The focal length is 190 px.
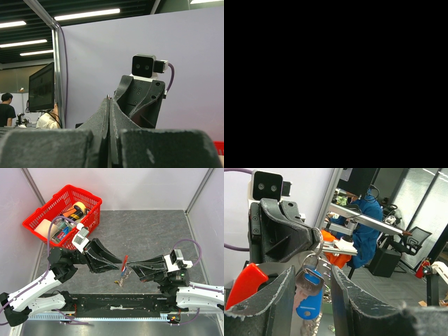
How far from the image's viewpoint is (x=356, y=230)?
159.1cm

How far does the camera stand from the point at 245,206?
65.6 centimetres

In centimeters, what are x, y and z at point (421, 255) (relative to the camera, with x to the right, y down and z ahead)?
(172.5, 7.3, 411.6)

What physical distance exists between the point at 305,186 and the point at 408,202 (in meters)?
4.15

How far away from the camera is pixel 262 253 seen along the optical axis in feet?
0.72

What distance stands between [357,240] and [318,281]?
148.3 centimetres

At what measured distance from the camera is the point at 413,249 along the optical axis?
3876 millimetres

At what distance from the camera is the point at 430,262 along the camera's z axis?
400.6 cm

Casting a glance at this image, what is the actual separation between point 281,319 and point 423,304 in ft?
8.75

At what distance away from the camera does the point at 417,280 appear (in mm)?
3764

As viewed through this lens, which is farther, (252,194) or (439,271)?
(439,271)

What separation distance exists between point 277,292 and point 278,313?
0.051 ft

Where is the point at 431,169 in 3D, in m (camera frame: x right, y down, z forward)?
(1.947, -1.721, 4.126)

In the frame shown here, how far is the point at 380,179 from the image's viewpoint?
4.86 m

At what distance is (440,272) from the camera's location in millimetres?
883

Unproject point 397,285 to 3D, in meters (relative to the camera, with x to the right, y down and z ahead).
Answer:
(0.986, 0.544, 3.261)

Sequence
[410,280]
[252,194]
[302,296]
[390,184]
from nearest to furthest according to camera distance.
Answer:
[302,296] < [252,194] < [410,280] < [390,184]

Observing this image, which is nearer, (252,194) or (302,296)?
(302,296)

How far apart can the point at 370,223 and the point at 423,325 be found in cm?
95.9

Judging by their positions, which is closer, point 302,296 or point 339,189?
point 302,296

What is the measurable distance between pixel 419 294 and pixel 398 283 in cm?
33.9

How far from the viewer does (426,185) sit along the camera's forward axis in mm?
4173

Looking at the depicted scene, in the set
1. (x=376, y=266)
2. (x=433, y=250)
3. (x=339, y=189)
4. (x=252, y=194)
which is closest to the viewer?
(x=252, y=194)
